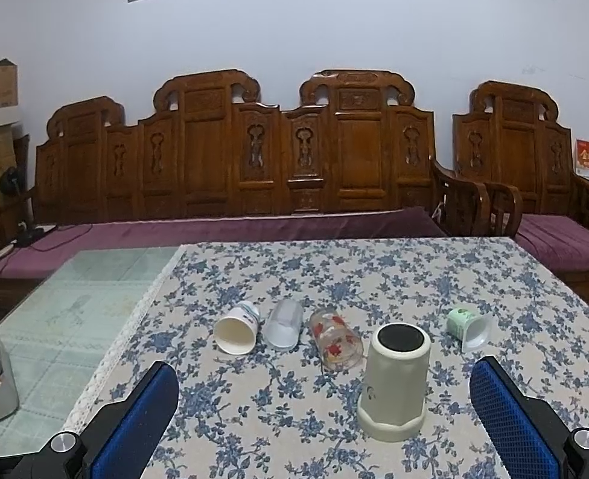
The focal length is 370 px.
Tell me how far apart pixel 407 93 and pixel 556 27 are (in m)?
0.996

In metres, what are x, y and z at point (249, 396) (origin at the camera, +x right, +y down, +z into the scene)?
(-0.067, 0.223, 0.497)

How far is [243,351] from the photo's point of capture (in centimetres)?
58.7

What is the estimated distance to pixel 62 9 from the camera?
148.4 cm

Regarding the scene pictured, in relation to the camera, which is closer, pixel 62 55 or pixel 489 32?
pixel 489 32

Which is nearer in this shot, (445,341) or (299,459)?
(299,459)

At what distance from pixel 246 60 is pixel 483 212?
1228 mm

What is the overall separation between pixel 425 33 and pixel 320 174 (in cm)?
85.6

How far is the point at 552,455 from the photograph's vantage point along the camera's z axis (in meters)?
0.060

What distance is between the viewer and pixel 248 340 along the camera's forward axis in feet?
1.914

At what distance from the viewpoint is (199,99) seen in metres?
1.628

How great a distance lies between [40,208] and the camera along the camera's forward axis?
1.751m

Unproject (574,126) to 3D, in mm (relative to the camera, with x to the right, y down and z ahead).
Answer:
(1475, -635, 1508)

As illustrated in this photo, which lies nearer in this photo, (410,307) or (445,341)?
(445,341)

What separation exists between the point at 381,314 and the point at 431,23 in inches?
58.65

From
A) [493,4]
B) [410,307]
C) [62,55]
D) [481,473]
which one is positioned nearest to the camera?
[481,473]

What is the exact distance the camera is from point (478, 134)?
1.573m

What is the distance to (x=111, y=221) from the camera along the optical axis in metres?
1.744

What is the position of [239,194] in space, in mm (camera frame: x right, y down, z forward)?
(-251, -208, 1686)

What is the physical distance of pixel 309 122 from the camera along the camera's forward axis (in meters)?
1.623

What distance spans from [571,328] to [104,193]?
6.425 feet

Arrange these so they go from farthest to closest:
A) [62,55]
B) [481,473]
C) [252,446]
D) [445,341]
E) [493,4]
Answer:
[62,55], [493,4], [445,341], [252,446], [481,473]

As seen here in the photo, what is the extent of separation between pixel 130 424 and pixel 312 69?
5.635ft
